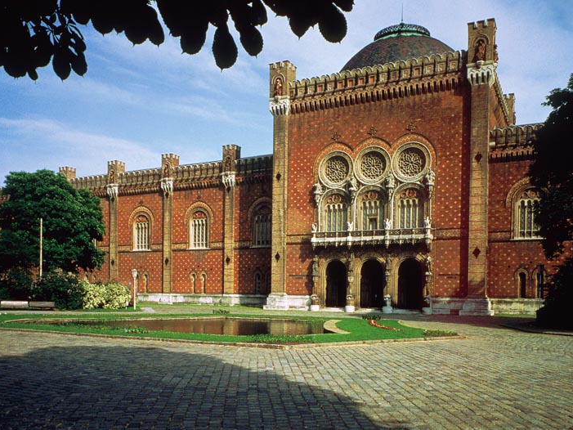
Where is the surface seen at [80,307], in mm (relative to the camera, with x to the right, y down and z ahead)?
(-11304, 5091, 30960)

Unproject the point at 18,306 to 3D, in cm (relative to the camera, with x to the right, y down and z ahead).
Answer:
(-1363, 467, 2867)

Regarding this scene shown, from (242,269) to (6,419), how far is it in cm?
3639

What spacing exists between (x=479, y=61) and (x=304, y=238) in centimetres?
1578

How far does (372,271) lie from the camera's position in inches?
1483

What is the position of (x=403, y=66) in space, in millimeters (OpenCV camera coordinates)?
(7529, -9557, 36392)

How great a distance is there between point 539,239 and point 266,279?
62.2 feet

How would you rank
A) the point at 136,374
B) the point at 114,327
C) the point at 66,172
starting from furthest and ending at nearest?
the point at 66,172
the point at 114,327
the point at 136,374

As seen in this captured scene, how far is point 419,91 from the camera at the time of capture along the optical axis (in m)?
35.7

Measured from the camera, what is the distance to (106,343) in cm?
1517

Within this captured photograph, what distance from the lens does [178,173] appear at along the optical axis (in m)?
47.7

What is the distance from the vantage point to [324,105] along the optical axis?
38881 millimetres

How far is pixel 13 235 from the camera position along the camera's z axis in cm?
3893

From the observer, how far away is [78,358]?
482 inches

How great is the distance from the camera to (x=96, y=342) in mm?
15567

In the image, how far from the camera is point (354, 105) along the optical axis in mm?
37916

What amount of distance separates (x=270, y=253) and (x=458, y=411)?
1363 inches

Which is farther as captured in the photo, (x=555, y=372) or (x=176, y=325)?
(x=176, y=325)

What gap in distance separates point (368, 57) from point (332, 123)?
659 cm

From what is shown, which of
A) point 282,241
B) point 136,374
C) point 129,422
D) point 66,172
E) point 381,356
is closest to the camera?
point 129,422

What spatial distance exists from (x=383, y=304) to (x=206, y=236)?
16.6m

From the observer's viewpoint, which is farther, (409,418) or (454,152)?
(454,152)

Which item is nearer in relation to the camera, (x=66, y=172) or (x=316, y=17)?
(x=316, y=17)
